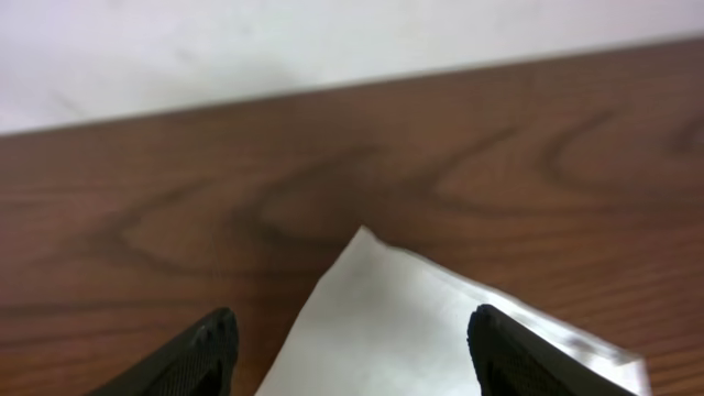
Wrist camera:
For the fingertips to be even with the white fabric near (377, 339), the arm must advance 2.5 inches.
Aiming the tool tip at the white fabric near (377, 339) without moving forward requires 0.5 inches to the right and 3.0 inches down.
